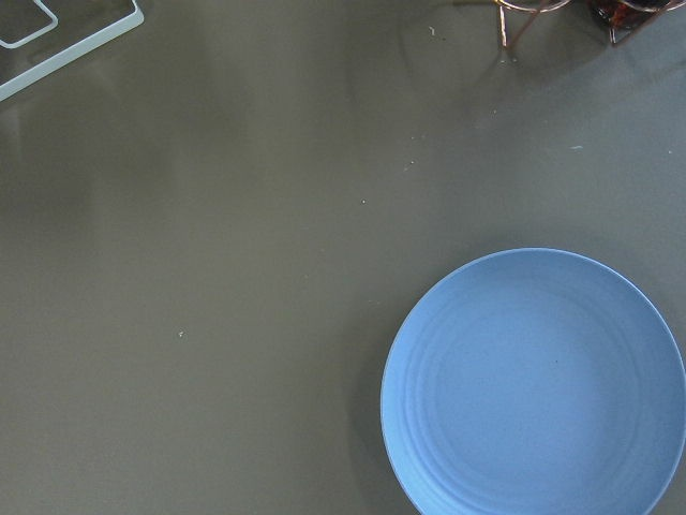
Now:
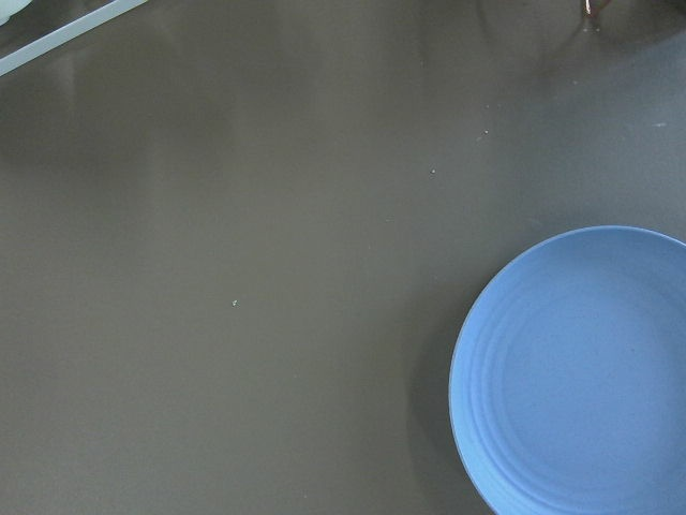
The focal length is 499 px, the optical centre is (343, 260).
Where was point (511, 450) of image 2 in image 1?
[446, 460]
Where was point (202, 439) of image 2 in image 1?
[155, 463]
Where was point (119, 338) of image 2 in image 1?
[74, 372]
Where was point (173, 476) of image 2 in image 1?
[130, 499]
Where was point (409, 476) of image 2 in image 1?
[352, 489]
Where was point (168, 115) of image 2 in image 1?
[112, 160]
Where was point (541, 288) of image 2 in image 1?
[468, 307]
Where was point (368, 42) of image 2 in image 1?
[298, 82]
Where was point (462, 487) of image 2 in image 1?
[402, 497]
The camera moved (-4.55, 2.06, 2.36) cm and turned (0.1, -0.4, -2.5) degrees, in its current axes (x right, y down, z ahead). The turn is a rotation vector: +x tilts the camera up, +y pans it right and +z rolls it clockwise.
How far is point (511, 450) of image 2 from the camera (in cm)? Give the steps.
Match in image 1: (446, 460)
Lens distortion: small
Without the rotation = (446, 460) rotated by (-0.1, 0.4, 2.5) degrees = (441, 466)
Disparity in x = 441 − 511 = -70 px
Pixels from centre = 441 − 343 = 98 px
Depth = (focal length × move right − pixels from centre × move ahead) / disparity = (499 × (-4.55) − 98 × 2.36) / (-70) = (-2270.45 − 231.28) / (-70) = -2501.73 / (-70) = 35.7 cm
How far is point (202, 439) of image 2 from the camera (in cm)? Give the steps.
Match in image 1: (155, 463)
Lens distortion: small
Without the rotation = (155, 463) rotated by (-0.1, 0.4, 2.5) degrees = (150, 455)
Disparity in x = 150 − 202 = -52 px
Pixels from centre = 150 − 343 = -193 px
Depth = (focal length × move right − pixels from centre × move ahead) / disparity = (499 × (-4.55) − (-193) × 2.36) / (-52) = (-2270.45 − (-455.48)) / (-52) = -1814.97 / (-52) = 34.9 cm
